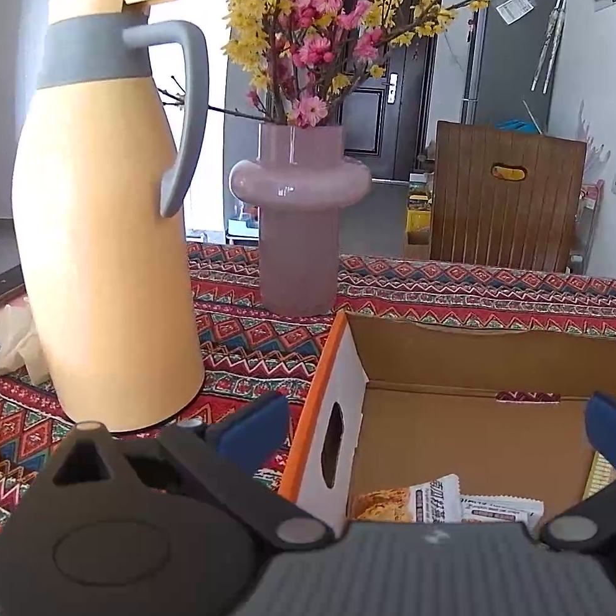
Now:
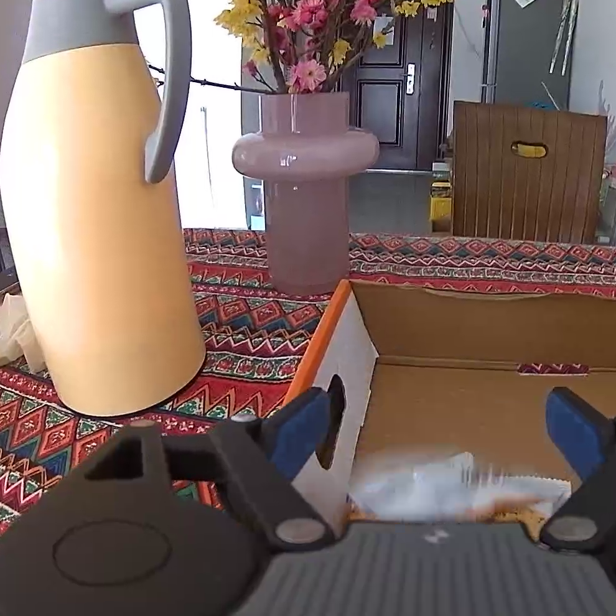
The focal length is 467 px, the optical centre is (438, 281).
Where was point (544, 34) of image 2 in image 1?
[528, 52]
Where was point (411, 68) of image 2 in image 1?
[394, 78]
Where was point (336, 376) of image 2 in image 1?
[336, 404]
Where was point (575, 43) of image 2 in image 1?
[558, 63]
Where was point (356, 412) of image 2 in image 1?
[351, 435]
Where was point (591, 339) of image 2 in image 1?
[564, 371]
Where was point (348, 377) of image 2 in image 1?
[345, 403]
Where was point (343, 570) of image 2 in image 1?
on the gripper
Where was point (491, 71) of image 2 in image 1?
[473, 86]
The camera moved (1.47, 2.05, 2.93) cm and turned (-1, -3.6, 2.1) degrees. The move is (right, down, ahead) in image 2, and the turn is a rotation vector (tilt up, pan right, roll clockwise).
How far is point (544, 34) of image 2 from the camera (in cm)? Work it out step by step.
Same point in image 1: (528, 52)
Lens distortion: too large to triangulate
Depth by eye ≈ 265.8 cm
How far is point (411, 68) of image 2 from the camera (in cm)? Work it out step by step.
Same point in image 1: (394, 78)
Lens distortion: too large to triangulate
Depth by eye ≈ 435.6 cm
